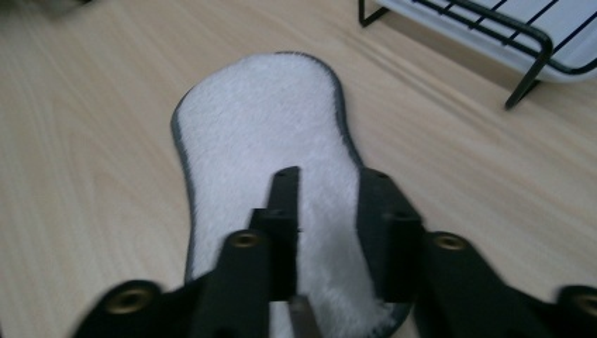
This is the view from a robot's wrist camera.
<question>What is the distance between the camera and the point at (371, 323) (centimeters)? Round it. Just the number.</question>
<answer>10</answer>
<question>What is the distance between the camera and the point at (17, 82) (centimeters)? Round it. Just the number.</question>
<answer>23</answer>
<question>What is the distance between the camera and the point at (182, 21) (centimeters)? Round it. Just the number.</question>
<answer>24</answer>
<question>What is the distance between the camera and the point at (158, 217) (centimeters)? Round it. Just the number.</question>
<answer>16</answer>
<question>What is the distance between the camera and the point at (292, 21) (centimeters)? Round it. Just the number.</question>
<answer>22</answer>
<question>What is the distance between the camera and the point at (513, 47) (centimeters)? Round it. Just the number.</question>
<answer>14</answer>
